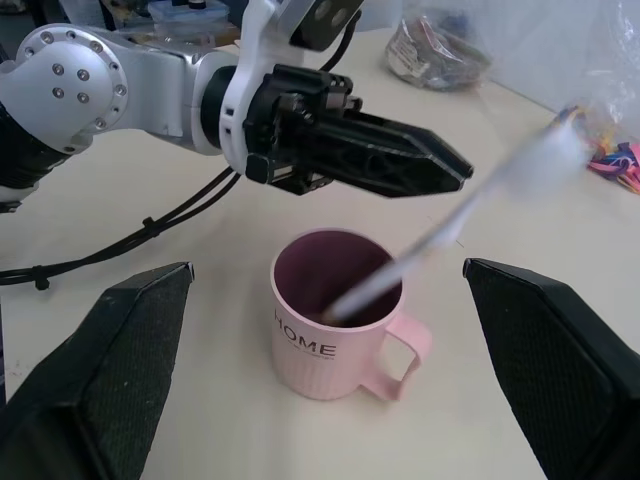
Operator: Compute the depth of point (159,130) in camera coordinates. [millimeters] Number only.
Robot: 227
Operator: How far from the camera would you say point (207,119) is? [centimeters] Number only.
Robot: 21.7
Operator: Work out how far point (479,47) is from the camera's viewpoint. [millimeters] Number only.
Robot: 654
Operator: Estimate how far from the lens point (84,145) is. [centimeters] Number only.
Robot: 23.5
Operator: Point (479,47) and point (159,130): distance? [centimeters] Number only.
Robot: 61.7
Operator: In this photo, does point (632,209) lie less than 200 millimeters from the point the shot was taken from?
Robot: no
